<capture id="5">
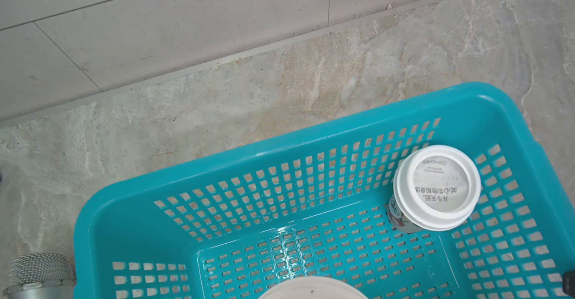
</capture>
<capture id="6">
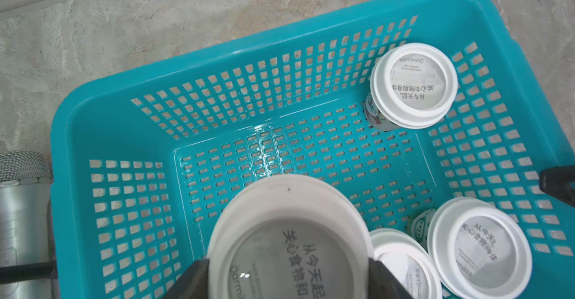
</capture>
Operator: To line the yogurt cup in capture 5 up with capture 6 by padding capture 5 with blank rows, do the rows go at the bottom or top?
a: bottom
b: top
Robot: a: bottom
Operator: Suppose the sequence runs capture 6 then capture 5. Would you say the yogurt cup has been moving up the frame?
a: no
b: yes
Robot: a: no
